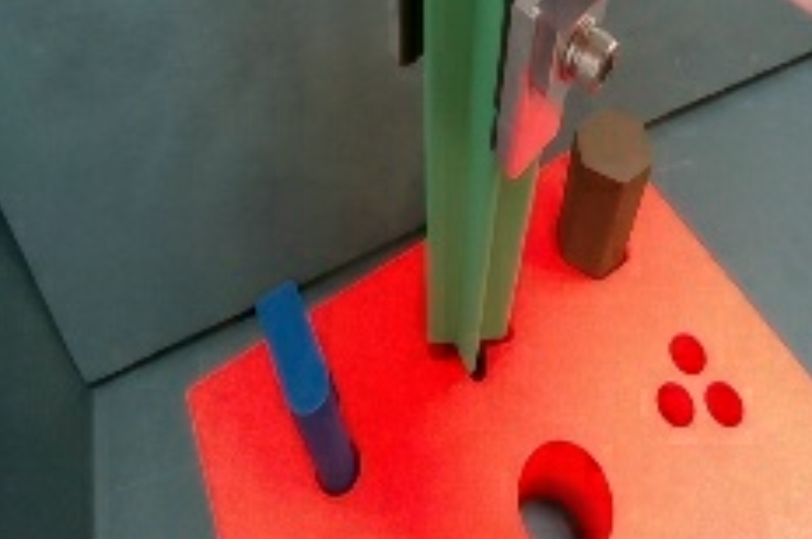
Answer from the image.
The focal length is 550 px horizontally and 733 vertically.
Prompt: In a horizontally flipped, selfie-style version of this photo, is the dark brown peg on the right or left?
Response: left

Prompt: Which side of the image has the red board at (x=694, y=460) in it, right or left?
Response: right

